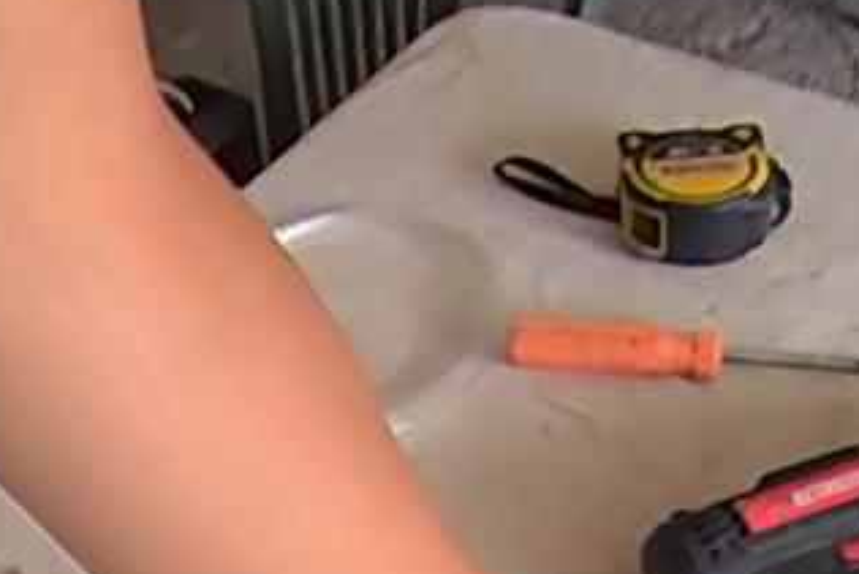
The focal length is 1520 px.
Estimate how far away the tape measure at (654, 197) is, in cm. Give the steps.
Edges: (512, 188), (786, 169)
Actual size ~ 12.5 cm
Apparent size = sqrt((786 - 512)**2 + (188 - 169)**2) = 275 px
Distance from the camera = focal length * actual size / apparent size = 1520 * 12.5 / 275 = 69.1 cm
